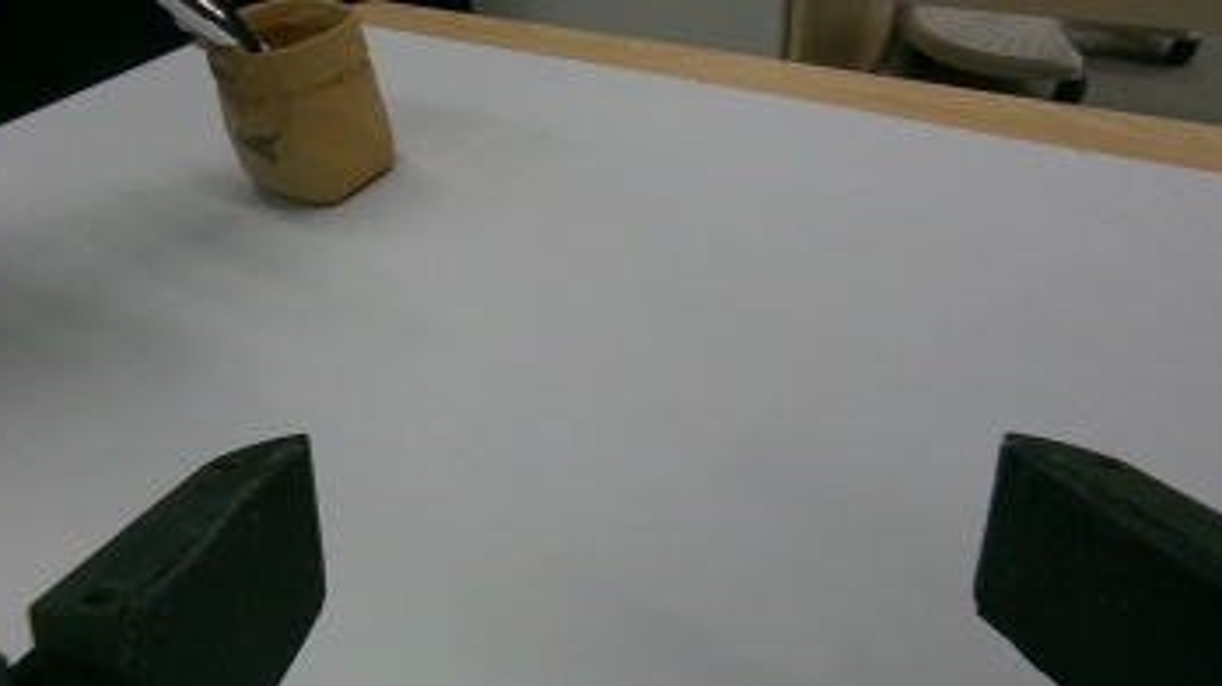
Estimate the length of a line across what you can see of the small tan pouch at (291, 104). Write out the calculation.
Actual size ≈ 7.7 cm
Opposite edges: (225, 124), (376, 79)
Size in pixels = √((376 - 225)² + (124 - 79)²) = 158 px
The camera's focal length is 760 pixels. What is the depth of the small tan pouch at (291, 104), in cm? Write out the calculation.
Distance = focal length · actual size / size in pixels = 760 · 7.7 / 158 = 37.0 cm
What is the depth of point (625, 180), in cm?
37.7
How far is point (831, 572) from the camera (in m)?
0.21
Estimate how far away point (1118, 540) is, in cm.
7.7
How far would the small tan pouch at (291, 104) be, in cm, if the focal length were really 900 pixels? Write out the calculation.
Distance = focal length · actual size / size in pixels = 900 · 7.7 / 158 = 43.9 cm
